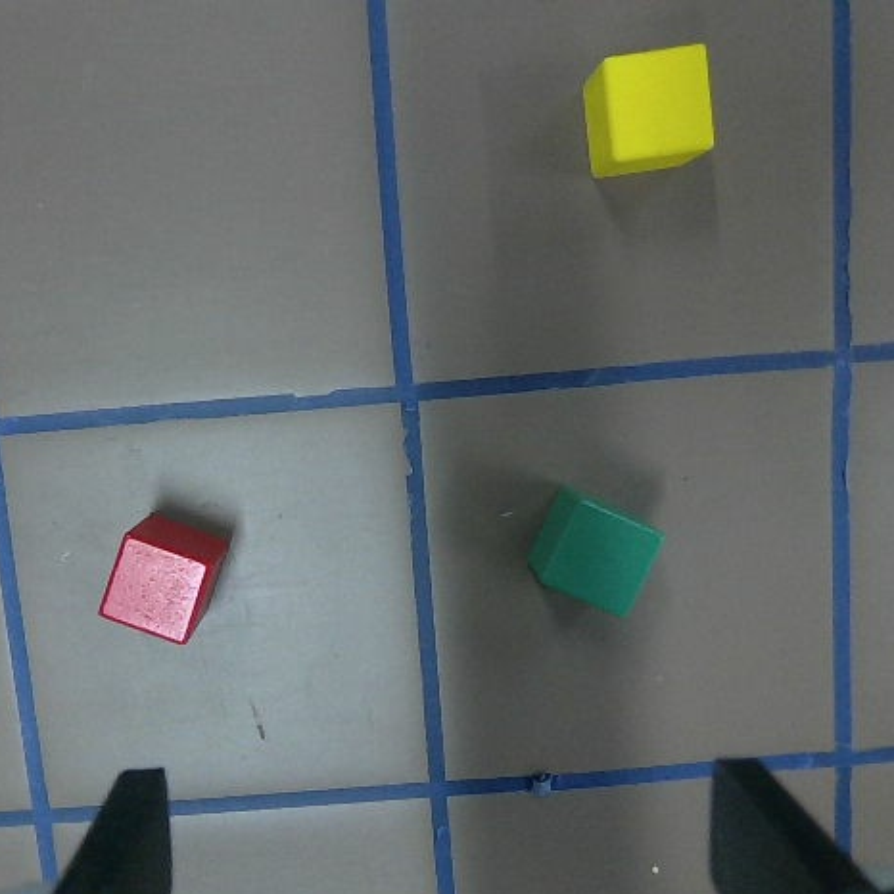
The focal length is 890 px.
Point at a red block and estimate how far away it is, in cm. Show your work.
Position in the image: (164, 574)
Edge pixels: (143, 630), (183, 524)
Size in pixels = √((183 − 143)² + (630 − 524)²) = 113 px
Actual size ≈ 6.3 cm
Distance from the camera = focal length × actual size / size in pixels = 890 × 6.3 / 113 = 49.6 cm
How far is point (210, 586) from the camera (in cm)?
48.6
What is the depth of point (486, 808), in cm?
53.4
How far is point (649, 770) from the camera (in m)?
0.528
